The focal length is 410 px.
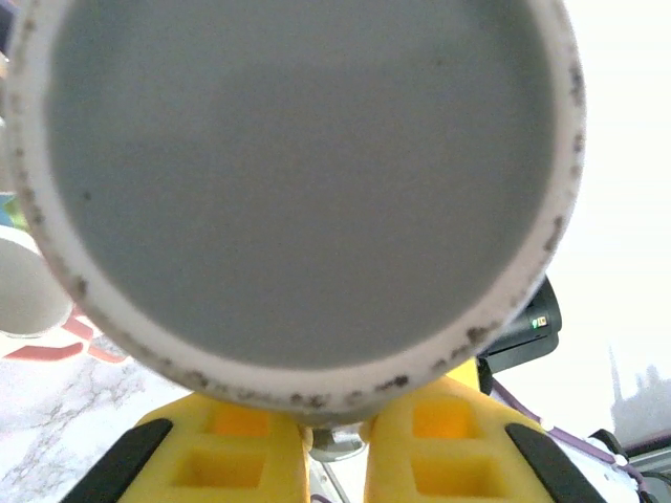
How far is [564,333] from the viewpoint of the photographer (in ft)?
2.129

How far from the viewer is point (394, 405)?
0.069 metres

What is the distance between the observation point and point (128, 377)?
0.458 meters

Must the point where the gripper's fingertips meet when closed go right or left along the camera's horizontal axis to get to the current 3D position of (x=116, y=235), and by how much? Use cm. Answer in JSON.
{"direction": "left", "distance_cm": 2.9}

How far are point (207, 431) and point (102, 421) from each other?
429 millimetres

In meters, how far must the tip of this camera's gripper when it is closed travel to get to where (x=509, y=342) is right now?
0.190

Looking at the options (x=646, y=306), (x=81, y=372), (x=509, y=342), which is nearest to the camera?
(x=509, y=342)

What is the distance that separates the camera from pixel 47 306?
0.296 meters

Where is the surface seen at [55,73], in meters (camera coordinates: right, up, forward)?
(-0.036, 0.023, 0.053)

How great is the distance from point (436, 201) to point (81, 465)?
17.55 inches

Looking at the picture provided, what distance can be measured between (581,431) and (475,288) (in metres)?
0.796

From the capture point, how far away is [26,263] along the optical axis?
12.00 inches

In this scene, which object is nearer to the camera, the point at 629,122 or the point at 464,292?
the point at 464,292

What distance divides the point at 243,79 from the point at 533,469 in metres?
0.064

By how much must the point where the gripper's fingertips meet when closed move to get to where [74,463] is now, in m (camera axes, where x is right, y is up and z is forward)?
(-0.233, -0.162, 0.269)

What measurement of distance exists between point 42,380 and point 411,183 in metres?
0.441

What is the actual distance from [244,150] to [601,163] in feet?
2.244

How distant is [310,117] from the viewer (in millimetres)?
54

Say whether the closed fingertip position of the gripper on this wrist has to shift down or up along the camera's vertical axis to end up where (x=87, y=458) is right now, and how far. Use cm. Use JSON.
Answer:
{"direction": "down", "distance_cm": 16.4}

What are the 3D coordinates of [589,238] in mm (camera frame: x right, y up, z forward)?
(388, 17, 617)

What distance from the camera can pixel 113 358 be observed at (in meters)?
0.450

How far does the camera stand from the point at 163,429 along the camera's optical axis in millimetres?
62

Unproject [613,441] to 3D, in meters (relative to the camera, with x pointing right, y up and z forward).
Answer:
(0.268, -0.184, 0.389)

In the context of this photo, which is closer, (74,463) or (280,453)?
(280,453)

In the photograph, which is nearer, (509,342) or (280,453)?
(280,453)

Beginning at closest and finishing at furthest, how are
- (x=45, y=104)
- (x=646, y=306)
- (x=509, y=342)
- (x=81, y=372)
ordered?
1. (x=45, y=104)
2. (x=509, y=342)
3. (x=81, y=372)
4. (x=646, y=306)

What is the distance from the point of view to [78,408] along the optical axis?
0.390 meters
